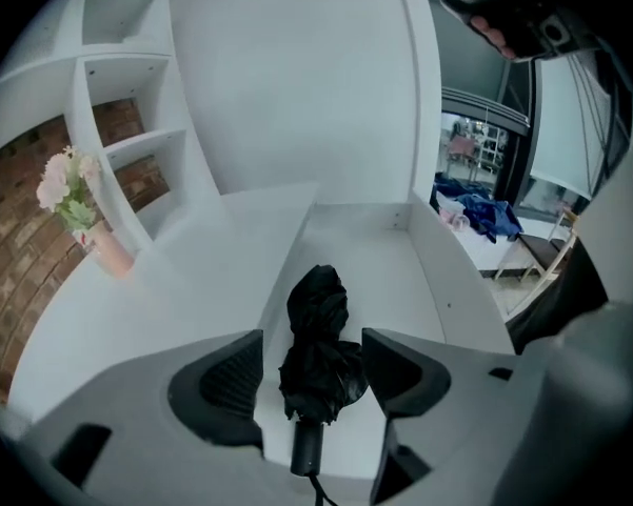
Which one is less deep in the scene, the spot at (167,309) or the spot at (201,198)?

The spot at (167,309) is nearer.

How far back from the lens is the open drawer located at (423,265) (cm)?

It's 32.8 cm away.

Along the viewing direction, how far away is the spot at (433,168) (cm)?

Looks like 56.5 cm.

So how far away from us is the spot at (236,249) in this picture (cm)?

Depth: 22.8 cm.

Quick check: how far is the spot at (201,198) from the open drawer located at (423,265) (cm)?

About 70.7 cm, straight-line.

